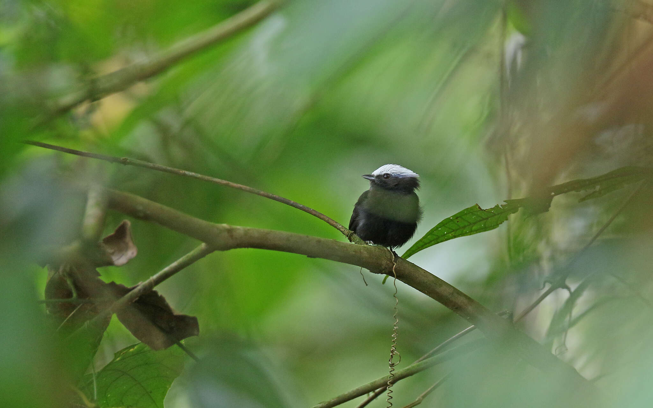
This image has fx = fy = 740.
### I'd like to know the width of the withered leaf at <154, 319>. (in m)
0.043 m

